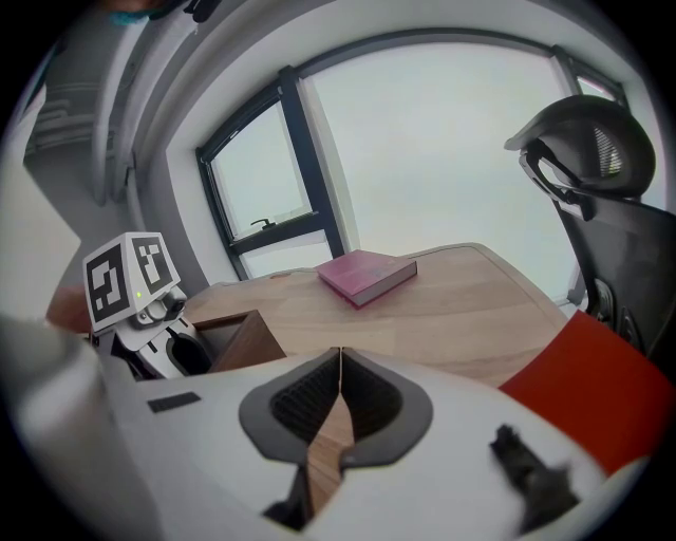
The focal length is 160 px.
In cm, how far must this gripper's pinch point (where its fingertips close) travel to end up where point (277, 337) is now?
19.9

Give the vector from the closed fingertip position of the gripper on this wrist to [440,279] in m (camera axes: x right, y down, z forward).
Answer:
(0.202, -0.035, 0.174)

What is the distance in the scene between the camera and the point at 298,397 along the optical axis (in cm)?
6.1

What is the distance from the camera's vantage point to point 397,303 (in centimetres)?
25.9

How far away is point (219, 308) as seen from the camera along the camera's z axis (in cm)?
47.4

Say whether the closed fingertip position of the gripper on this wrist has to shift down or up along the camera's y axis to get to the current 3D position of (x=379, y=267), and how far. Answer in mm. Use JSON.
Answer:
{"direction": "up", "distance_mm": 58}

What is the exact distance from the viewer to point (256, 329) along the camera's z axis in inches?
5.82

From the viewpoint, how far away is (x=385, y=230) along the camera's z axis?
819 millimetres

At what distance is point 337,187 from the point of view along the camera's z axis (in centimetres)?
78.0

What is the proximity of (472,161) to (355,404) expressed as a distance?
972 mm

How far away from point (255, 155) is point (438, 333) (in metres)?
1.23

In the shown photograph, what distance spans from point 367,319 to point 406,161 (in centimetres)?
76.4

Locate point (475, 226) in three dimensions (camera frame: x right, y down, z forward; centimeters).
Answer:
(68.9, -22.2, 65.7)

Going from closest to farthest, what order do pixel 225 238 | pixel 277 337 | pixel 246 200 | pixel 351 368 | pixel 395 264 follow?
pixel 351 368
pixel 277 337
pixel 395 264
pixel 246 200
pixel 225 238

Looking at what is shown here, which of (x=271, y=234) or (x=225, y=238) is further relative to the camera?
(x=225, y=238)

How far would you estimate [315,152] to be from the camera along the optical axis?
2.138 feet

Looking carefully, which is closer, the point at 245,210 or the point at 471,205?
the point at 471,205

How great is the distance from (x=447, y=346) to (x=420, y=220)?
2.396 feet

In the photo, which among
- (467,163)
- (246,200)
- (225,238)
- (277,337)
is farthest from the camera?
(225,238)

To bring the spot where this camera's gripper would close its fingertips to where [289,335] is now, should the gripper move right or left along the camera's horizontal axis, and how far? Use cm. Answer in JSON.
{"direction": "left", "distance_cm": 8.1}

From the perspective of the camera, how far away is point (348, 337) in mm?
220

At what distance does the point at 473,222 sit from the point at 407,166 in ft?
1.44

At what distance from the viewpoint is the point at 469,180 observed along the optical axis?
1.904ft

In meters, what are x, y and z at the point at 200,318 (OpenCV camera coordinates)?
(-0.482, 0.166, 0.429)

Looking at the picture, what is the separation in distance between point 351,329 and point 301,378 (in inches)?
7.03

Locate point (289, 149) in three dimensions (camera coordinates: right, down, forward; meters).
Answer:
(-0.288, -0.682, 0.754)

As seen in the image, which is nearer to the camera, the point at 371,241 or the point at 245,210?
the point at 371,241
